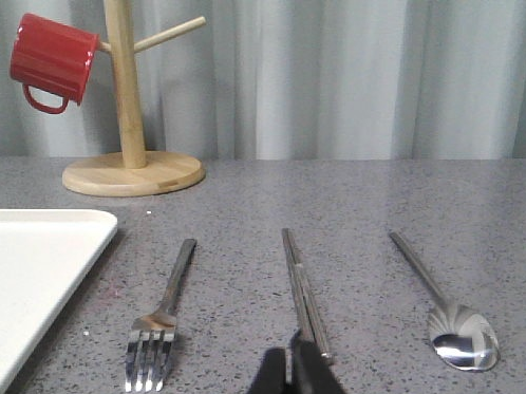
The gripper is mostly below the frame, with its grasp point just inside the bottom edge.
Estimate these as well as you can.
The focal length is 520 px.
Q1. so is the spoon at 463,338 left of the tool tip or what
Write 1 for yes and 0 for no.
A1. 0

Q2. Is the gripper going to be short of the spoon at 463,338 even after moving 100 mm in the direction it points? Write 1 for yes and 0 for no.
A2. 1

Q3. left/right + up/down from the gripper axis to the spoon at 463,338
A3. right by 97 mm and down by 84 mm

